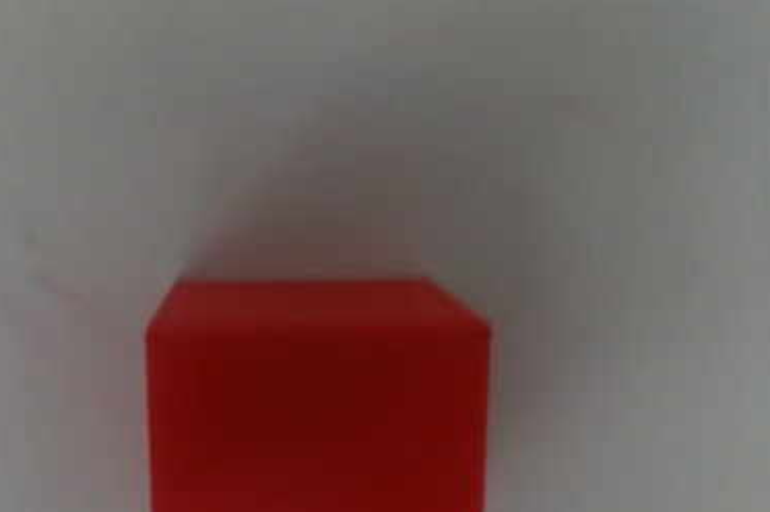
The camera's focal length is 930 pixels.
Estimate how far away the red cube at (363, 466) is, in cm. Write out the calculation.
True span ≈ 4.7 cm
Opposite edges: (152, 468), (484, 465)
Apparent span = sqrt((484 - 152)^2 + (468 - 465)^2) = 332 px
Depth = focal length * true span / apparent span = 930 * 4.7 / 332 = 13.2 cm
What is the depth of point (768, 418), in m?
0.18
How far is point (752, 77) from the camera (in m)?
0.17
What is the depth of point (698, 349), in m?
0.18
